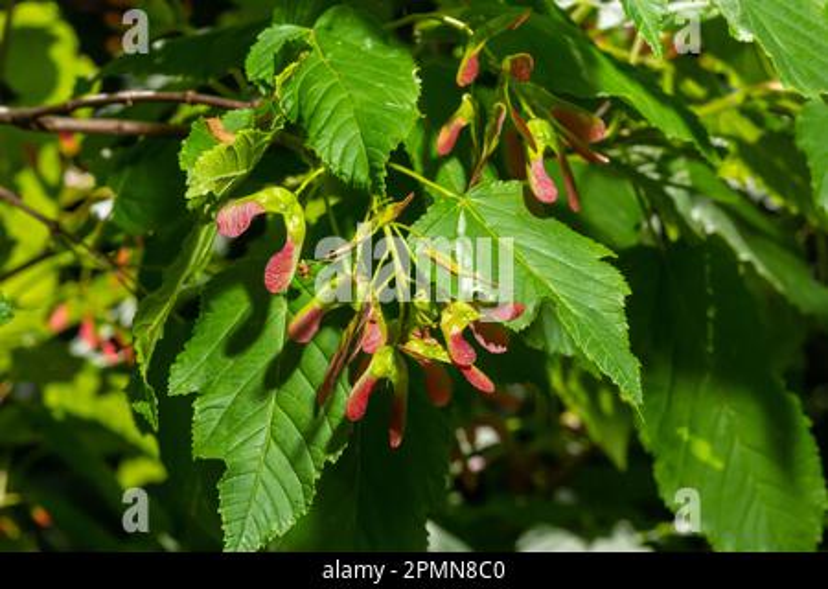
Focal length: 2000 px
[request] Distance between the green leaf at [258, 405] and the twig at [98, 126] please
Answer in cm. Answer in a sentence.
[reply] The actual distance between the green leaf at [258, 405] and the twig at [98, 126] is close to 12.0 cm.
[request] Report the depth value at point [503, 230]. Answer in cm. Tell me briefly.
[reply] Point [503, 230] appears at a camera distance of 46.7 cm.
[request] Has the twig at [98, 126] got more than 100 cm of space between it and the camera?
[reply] no
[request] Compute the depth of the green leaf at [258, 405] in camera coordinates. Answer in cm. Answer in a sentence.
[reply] From where the picture was taken, the green leaf at [258, 405] is about 48.2 cm away.
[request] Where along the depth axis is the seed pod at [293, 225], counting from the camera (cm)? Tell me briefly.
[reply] The seed pod at [293, 225] sits 46.0 cm from the camera.
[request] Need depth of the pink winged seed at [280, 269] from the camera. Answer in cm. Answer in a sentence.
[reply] From the lens, the pink winged seed at [280, 269] is about 46.0 cm away.
